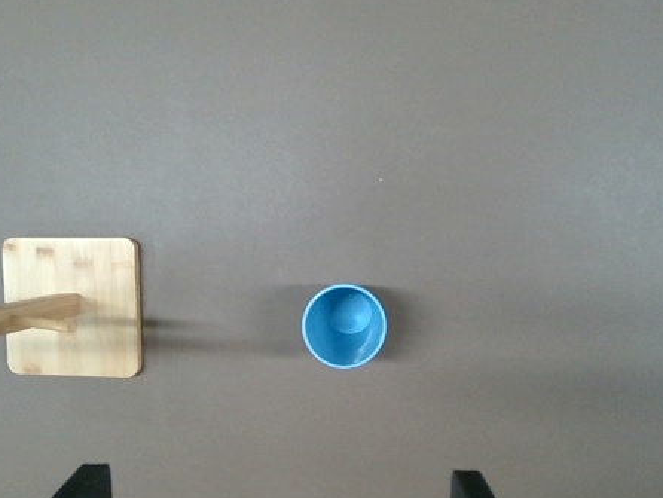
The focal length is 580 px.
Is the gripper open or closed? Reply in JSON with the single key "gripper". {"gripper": "open"}
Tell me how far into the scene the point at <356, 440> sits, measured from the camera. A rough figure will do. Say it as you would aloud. sixty-four centimetres
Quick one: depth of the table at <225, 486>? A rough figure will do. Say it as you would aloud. sixty-five centimetres
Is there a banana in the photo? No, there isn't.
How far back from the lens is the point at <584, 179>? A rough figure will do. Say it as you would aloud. sixty-two centimetres
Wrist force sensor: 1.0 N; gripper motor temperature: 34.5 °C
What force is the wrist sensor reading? The wrist force sensor reads 1.0 N.
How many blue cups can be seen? There is one blue cup.
